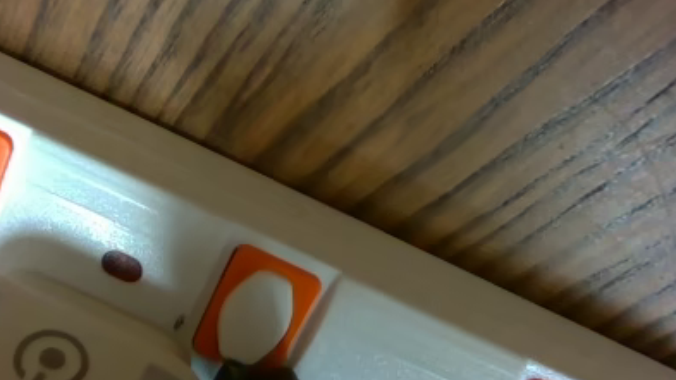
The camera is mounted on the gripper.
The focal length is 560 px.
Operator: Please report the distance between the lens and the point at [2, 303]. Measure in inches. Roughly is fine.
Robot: 3 inches.
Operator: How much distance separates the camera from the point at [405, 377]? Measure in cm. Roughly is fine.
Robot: 10 centimeters.
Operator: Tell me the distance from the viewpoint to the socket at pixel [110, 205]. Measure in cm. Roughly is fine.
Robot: 9 centimeters.
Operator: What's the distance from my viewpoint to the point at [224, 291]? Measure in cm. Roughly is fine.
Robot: 9 centimeters.
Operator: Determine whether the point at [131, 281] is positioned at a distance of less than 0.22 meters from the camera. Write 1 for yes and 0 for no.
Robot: 1
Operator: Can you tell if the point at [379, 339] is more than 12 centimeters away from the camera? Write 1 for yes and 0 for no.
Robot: 0
